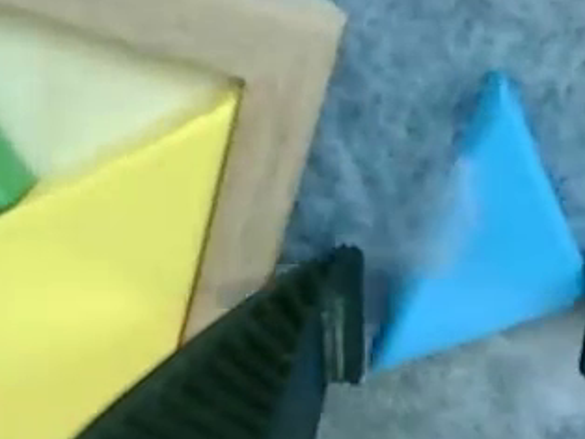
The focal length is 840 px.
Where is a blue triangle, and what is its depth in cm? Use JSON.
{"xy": [500, 268], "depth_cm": 11.9}
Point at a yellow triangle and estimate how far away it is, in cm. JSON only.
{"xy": [12, 330], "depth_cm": 11.8}
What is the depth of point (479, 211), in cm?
11.6
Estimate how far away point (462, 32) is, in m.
0.109
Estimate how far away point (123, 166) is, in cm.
10.7
